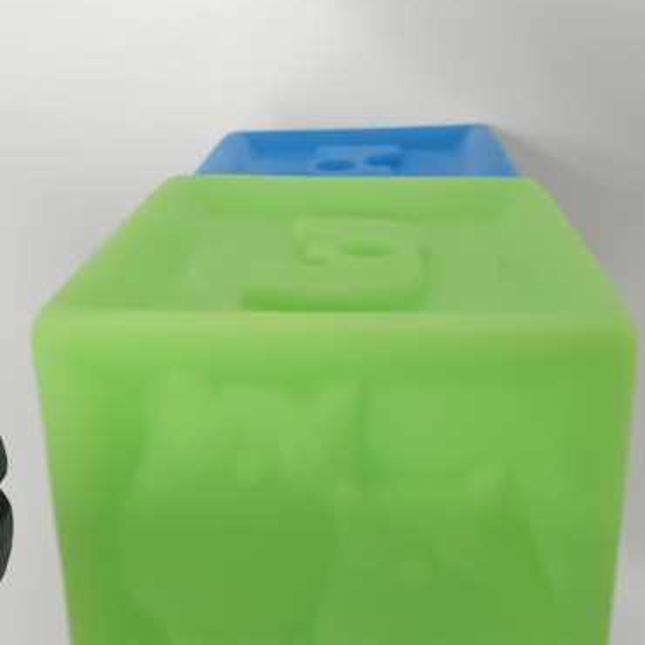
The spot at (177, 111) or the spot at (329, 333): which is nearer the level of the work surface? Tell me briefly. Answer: It's the spot at (177, 111).
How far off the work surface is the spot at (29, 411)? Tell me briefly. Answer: Its height is 0 mm.
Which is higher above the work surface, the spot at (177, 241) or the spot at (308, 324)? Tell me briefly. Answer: The spot at (308, 324) is higher.
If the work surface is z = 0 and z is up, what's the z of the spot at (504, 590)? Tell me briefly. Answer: It's 105 mm up.
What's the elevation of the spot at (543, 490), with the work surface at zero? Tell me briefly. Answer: It's 105 mm up.
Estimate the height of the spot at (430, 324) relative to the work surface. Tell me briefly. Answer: It's 102 mm up.
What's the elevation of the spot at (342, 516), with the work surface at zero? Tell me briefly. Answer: It's 104 mm up.
